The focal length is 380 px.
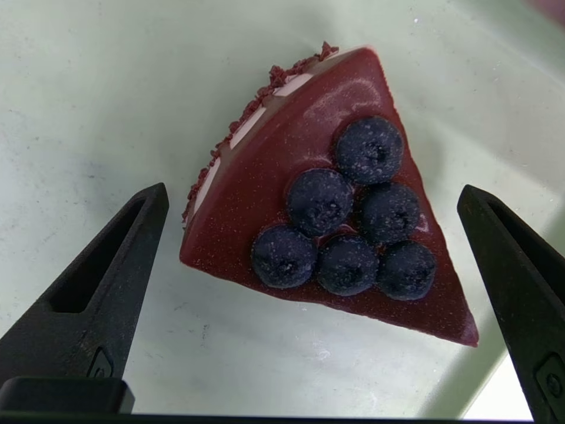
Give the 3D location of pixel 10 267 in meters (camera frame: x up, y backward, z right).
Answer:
(-0.019, -0.132, -0.095)

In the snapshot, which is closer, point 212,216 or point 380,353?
point 212,216

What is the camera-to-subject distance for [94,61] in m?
0.121

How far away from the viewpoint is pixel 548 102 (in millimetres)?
142

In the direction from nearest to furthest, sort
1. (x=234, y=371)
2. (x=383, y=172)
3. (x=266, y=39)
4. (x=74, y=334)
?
(x=74, y=334), (x=383, y=172), (x=266, y=39), (x=234, y=371)

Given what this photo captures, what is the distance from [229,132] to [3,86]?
7.2cm

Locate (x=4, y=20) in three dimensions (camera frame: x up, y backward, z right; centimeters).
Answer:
(5.9, -11.5, -8.5)

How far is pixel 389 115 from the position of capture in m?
0.091

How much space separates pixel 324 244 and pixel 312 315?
0.208 ft

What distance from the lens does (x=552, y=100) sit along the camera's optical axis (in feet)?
0.464

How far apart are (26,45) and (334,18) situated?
9.8 cm

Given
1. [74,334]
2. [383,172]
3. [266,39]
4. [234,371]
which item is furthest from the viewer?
[234,371]

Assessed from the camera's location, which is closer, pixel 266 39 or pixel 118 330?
pixel 118 330

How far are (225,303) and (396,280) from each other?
0.072m

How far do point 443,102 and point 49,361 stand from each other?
0.452 feet

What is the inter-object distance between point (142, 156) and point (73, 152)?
0.89 inches

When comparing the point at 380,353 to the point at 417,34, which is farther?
the point at 380,353

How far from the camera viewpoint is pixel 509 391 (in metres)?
0.172

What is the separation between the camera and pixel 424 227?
9.9 cm

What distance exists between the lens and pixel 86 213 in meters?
0.131

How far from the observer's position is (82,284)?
0.265 feet

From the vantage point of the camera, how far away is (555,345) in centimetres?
7.4

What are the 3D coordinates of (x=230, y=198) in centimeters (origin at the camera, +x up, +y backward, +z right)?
(0.3, -9.0, -1.2)
